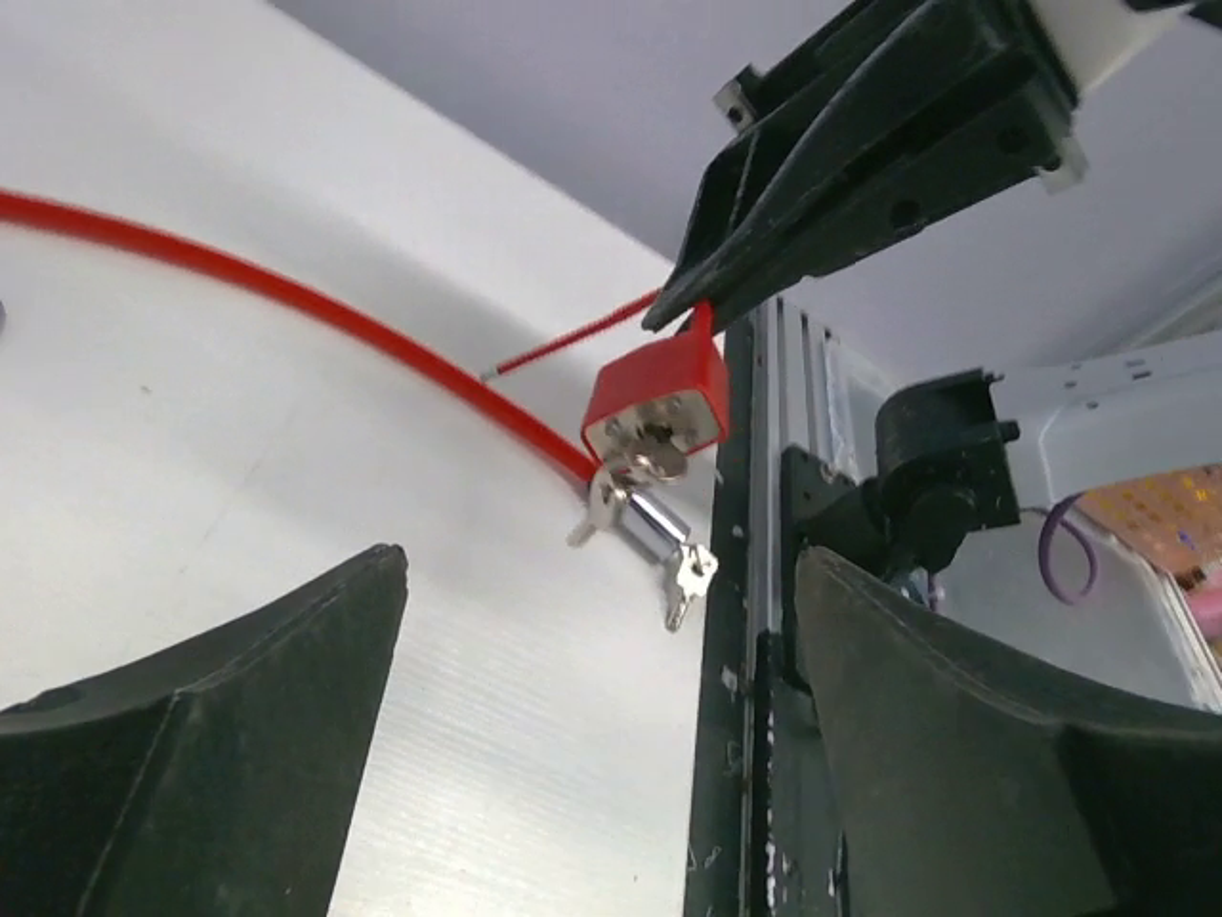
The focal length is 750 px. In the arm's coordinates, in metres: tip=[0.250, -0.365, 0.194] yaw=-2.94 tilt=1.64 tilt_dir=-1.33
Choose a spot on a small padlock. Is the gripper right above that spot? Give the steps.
Small padlock: pixel (663, 396)
Going straight down, the gripper lands at: (342, 831)
Error right in the picture ≈ 0.007 m
Error up in the picture ≈ 0.037 m
Picture right, in the arm's axes = (cos(yaw), sin(yaw)) = (cos(-2.94), sin(-2.94)) = (-0.980, -0.200)
Picture up, in the arm's axes = (-sin(yaw), cos(yaw)) = (0.200, -0.980)
Move = error right × picture right + error up × picture up = 0.007 × (-0.980, -0.200) + 0.037 × (0.200, -0.980) = (0.001, -0.038) m
Target = tip + move = (0.250, -0.365) + (0.001, -0.038) = (0.251, -0.403) m
Distance to move = √(0.001² + (-0.038)²) = 0.038 m
Lined up (within 0.02 m)? 0.038 ≥ 0.02, so no
